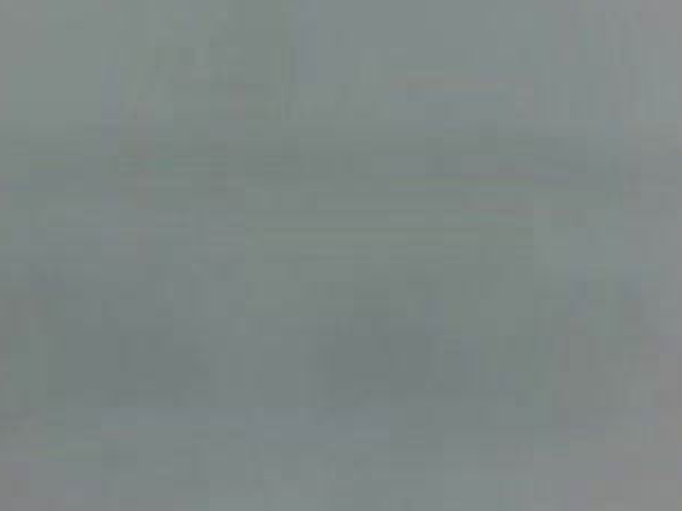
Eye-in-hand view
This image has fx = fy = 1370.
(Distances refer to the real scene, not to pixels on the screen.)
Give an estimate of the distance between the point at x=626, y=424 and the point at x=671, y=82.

About 163mm apart.

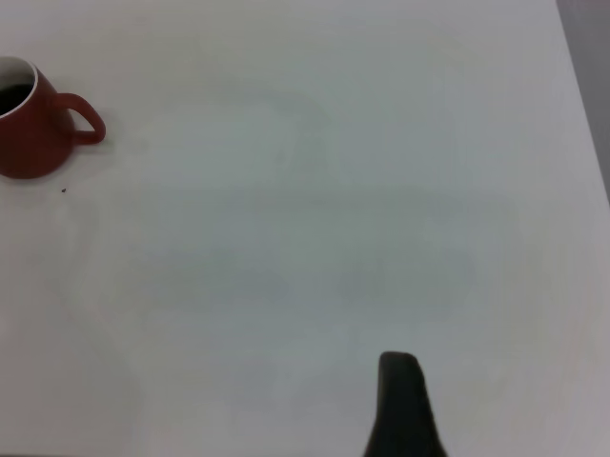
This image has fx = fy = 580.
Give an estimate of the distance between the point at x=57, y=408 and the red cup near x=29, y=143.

About 240mm apart.

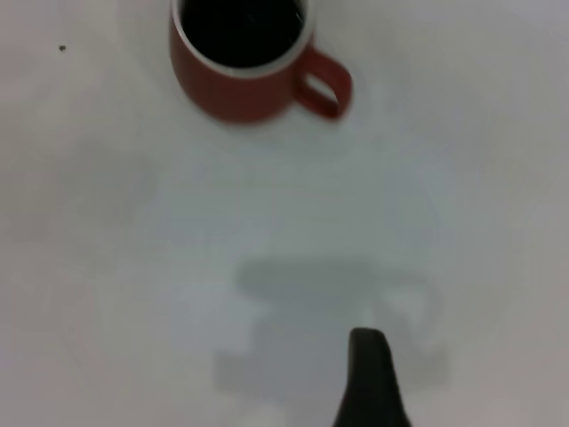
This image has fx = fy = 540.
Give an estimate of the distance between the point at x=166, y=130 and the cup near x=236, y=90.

About 84mm apart.

